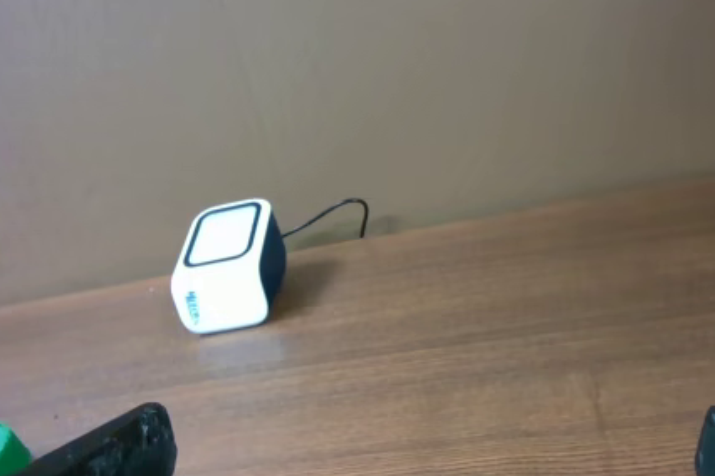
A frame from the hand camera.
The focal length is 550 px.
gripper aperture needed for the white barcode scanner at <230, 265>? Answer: It measures about 113 mm.
